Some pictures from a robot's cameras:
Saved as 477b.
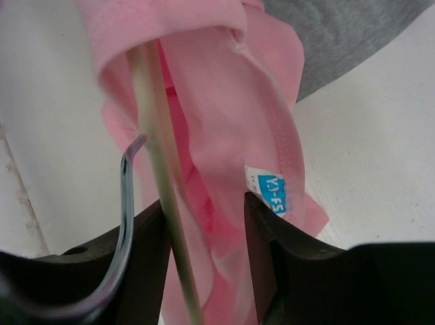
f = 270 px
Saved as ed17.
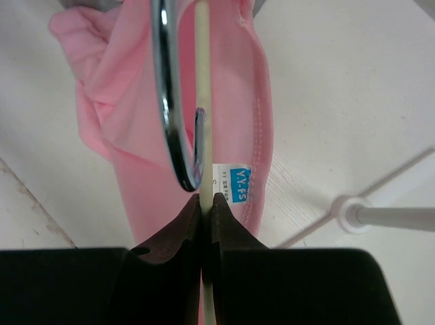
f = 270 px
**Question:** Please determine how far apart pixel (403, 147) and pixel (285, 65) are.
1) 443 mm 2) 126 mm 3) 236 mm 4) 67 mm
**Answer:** 3

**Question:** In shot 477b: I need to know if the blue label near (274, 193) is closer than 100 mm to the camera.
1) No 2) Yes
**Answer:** 1

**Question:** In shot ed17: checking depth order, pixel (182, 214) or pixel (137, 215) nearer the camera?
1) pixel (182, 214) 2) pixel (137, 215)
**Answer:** 1

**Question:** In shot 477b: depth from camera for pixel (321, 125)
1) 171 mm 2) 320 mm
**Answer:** 2

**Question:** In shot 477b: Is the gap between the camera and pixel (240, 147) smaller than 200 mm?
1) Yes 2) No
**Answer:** 1

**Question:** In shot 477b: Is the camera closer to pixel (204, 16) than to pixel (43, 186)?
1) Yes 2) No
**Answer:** 1

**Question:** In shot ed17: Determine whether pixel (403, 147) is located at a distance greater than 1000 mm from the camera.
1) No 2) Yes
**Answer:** 1

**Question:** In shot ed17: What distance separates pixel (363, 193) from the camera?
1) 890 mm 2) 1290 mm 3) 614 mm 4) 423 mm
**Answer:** 4

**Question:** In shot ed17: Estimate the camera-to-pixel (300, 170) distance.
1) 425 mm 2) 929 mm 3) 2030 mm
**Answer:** 1

